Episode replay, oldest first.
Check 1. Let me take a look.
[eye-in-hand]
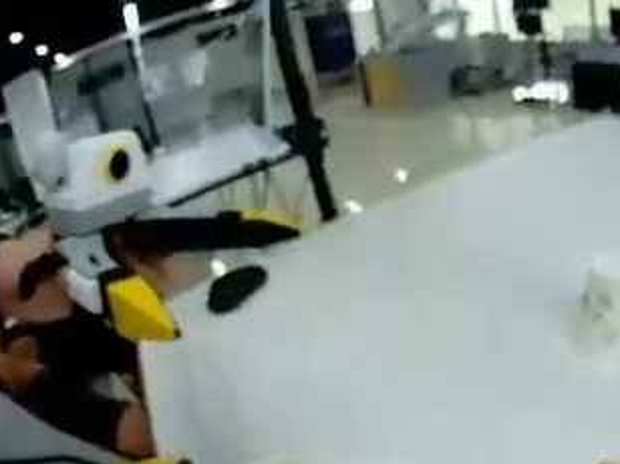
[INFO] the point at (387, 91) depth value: 5.1 m
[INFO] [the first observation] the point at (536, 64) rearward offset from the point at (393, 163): 0.9 m
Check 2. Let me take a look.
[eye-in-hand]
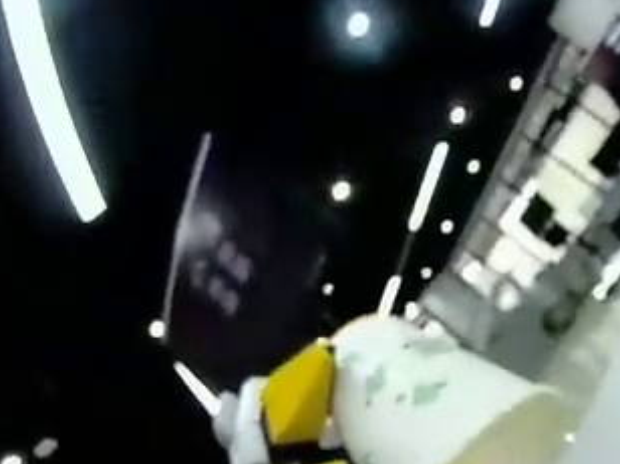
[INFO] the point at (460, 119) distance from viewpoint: 4.3 m
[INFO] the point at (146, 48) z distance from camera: 2.0 m
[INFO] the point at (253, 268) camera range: 0.8 m
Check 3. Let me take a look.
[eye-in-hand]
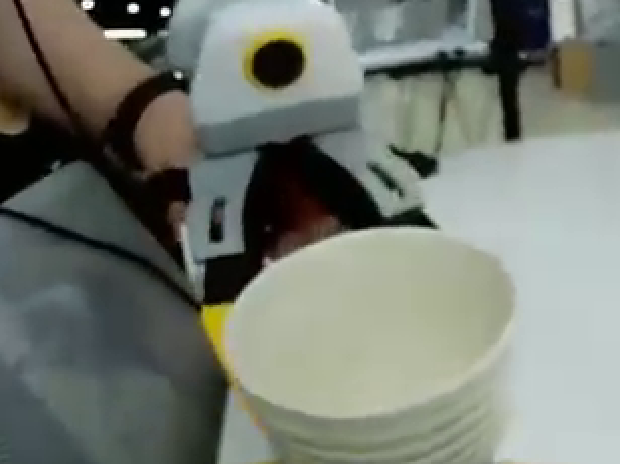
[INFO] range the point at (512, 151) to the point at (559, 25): 5.3 m
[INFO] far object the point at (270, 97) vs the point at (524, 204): the point at (524, 204)
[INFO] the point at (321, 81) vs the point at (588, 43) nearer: the point at (321, 81)
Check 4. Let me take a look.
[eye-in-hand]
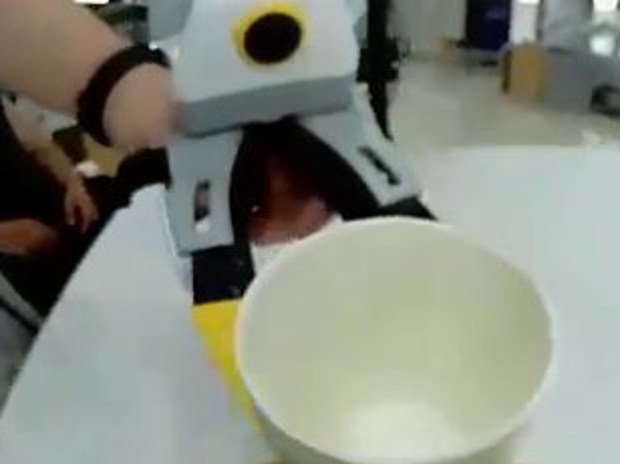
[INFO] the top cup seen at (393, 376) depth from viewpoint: 0.1 m
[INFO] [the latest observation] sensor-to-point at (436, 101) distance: 4.8 m
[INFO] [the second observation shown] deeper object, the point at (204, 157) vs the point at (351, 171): the point at (351, 171)
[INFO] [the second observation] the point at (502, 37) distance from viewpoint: 3.9 m
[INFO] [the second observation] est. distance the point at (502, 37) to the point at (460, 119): 1.1 m
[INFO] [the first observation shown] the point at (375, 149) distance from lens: 4.1 m
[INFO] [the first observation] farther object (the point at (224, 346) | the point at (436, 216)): the point at (436, 216)
